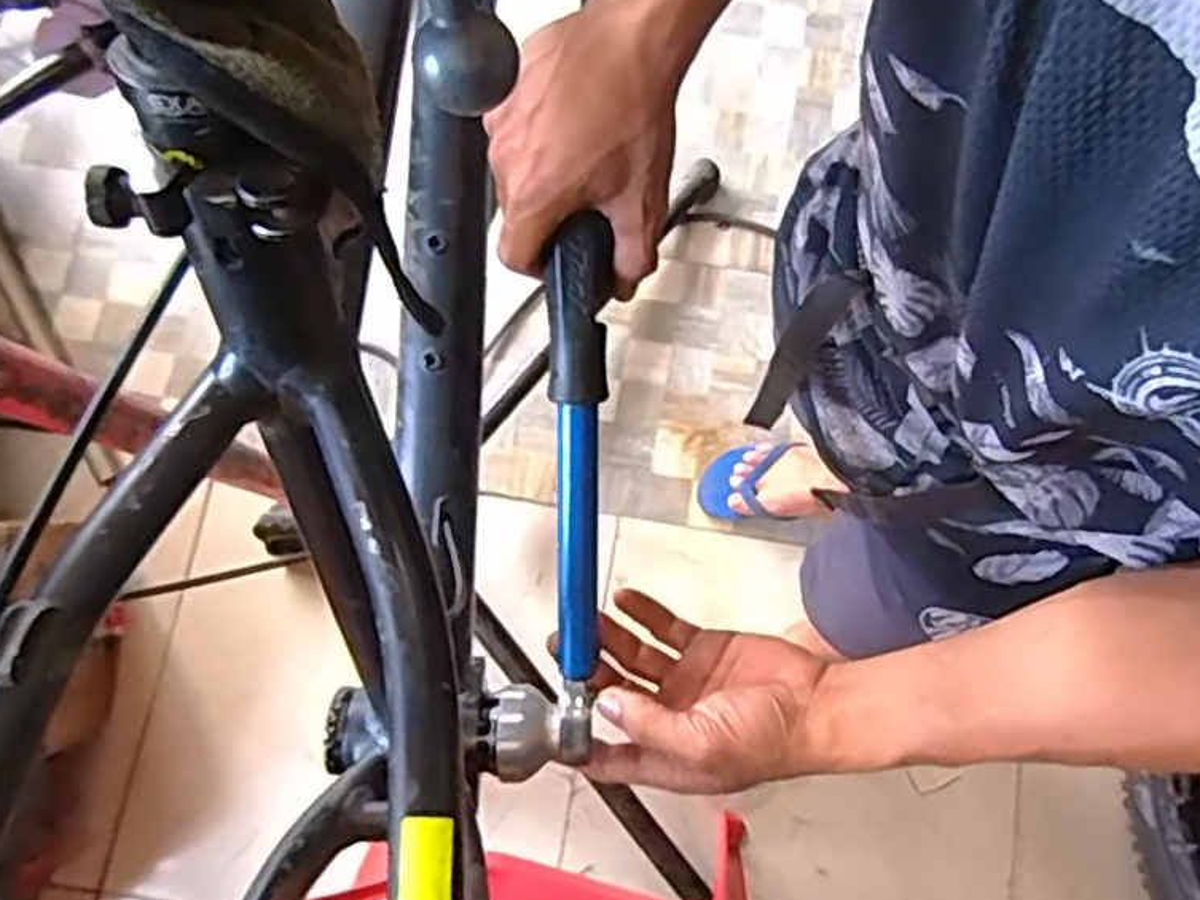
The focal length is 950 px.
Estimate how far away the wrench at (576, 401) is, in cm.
49.9
